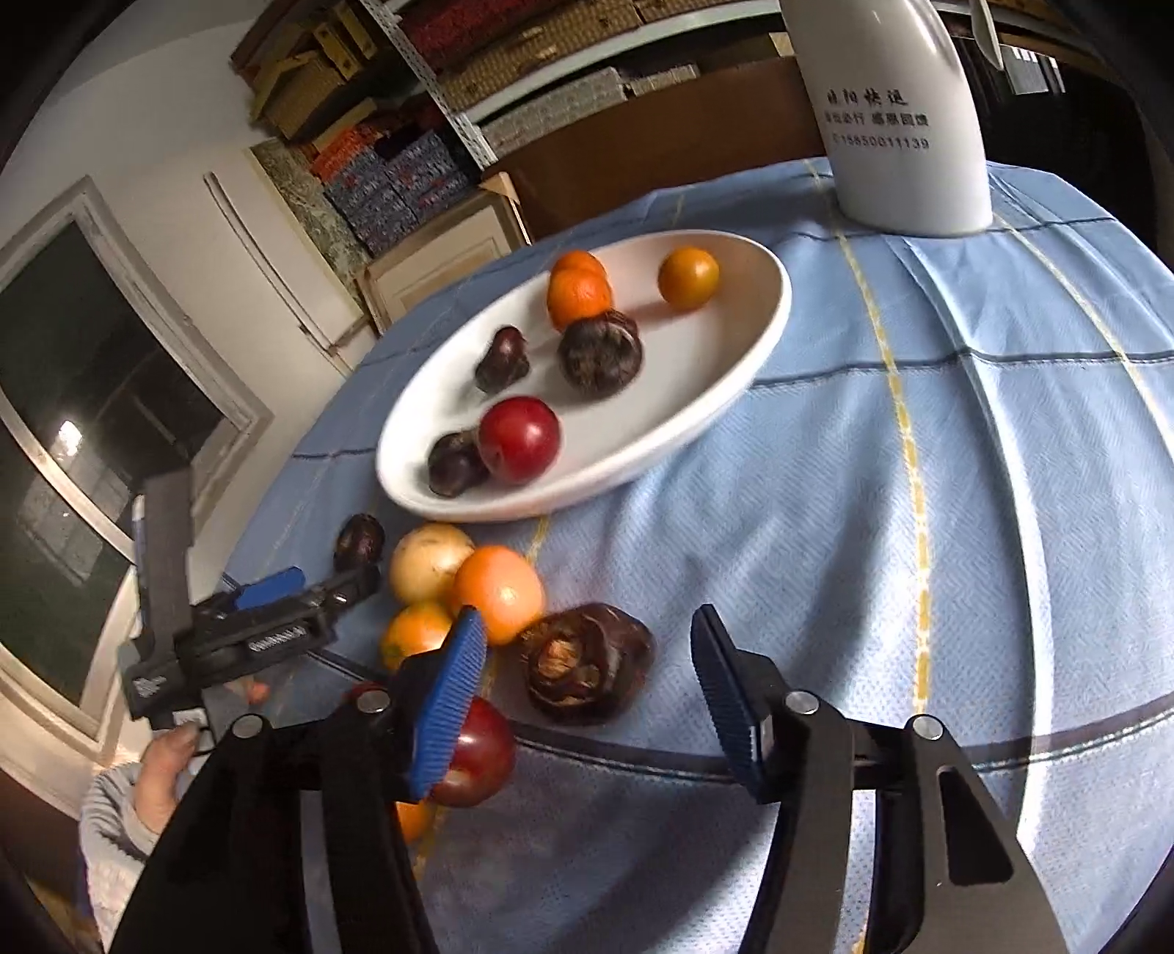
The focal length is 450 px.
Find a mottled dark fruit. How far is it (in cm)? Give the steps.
Position in the image: (588, 657)
Edges: (526, 682), (654, 645)
Span in pixels = sqrt((654 - 526)^2 + (682 - 645)^2) = 133 px
Physical span ≈ 4.2 cm
Depth = focal length * physical span / span in pixels = 450 * 4.2 / 133 = 14.2 cm
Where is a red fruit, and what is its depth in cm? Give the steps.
Position in the image: (519, 435)
Edges: (484, 463), (554, 413)
Span in pixels = sqrt((554 - 484)^2 + (463 - 413)^2) = 86 px
Physical span ≈ 3.8 cm
Depth = focal length * physical span / span in pixels = 450 * 3.8 / 86 = 19.9 cm
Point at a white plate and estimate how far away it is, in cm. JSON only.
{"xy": [703, 356], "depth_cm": 22.1}
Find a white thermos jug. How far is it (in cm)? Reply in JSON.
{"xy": [899, 183], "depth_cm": 19.9}
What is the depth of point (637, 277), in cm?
29.9
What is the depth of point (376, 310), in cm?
131.1
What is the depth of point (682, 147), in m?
0.814
